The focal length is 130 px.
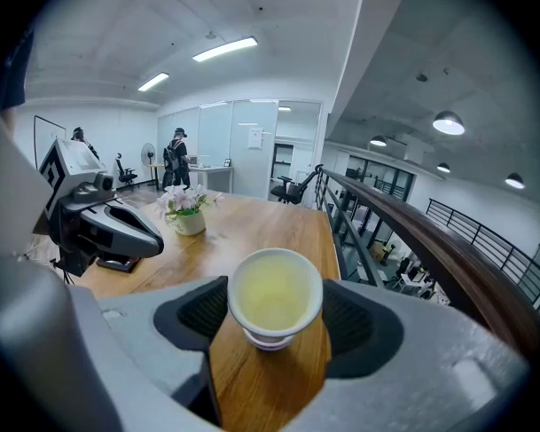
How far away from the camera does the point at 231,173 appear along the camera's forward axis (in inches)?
130.36

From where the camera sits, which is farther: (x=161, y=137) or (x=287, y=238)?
(x=161, y=137)

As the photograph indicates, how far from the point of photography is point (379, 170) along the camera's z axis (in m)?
4.641

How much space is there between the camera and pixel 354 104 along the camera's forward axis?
2850 mm

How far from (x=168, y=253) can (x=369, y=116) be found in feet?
19.187

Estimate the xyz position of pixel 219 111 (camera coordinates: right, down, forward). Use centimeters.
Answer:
(-131.0, -267.8, 279.7)

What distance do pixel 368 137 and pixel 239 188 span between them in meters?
4.967

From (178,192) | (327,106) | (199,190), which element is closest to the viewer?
(178,192)

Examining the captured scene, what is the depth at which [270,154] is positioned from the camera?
290.8 centimetres

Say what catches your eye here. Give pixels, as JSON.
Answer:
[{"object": "pale cup", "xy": [271, 343]}, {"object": "wooden table", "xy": [251, 388]}]

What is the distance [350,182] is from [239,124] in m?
3.132

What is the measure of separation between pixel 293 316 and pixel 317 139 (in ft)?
9.993

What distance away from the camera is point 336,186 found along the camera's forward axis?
5029mm

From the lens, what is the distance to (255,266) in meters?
0.106

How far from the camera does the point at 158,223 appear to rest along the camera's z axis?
48.5cm

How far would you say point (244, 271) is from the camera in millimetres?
102

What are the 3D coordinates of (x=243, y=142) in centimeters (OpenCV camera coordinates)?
(-64.8, -177.6, 296.0)

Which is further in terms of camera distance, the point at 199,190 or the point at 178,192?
the point at 199,190
